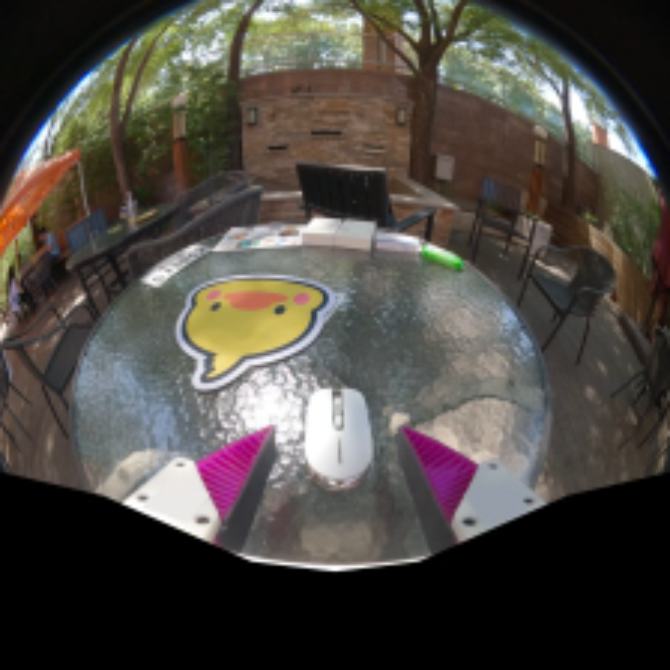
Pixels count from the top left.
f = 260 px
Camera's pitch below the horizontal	42°
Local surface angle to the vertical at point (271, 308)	90°
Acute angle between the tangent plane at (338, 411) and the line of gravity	84°
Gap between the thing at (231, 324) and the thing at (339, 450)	8 centimeters
